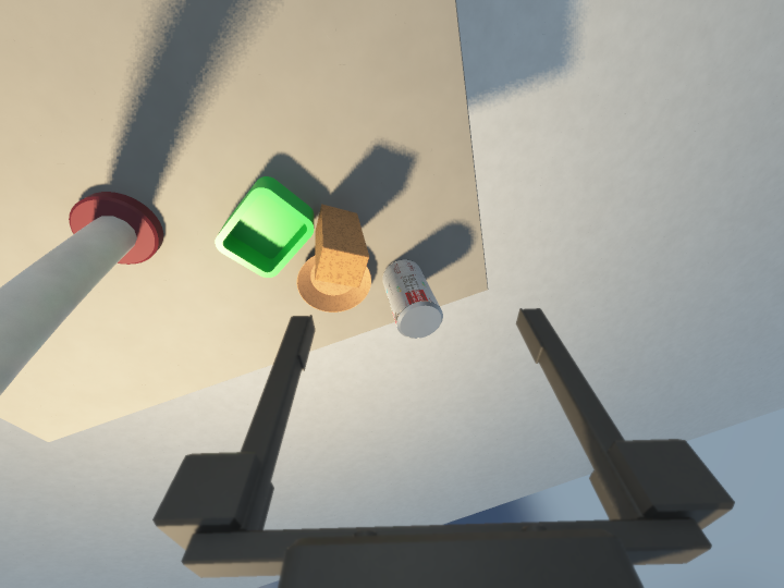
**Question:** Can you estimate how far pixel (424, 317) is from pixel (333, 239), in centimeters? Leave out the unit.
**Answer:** 16.1

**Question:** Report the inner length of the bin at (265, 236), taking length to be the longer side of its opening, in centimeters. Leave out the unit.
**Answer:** 8.9

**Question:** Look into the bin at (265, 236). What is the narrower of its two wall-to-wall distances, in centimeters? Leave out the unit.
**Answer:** 6.8

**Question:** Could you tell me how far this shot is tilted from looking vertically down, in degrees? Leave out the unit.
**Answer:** 37

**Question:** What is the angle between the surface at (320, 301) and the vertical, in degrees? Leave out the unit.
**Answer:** 43

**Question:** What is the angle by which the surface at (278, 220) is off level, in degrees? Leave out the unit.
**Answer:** 0

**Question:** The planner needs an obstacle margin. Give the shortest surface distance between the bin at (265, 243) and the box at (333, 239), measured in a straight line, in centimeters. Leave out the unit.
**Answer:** 0.6

